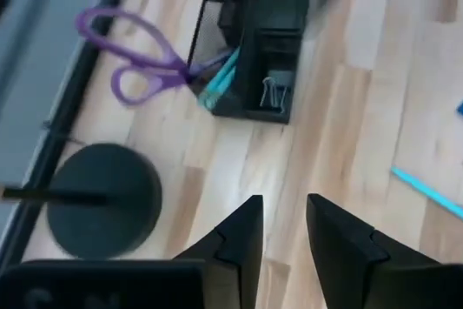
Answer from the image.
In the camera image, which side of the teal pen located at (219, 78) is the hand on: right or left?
right
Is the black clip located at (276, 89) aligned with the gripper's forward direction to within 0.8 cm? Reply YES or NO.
NO
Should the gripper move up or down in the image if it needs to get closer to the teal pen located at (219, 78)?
up
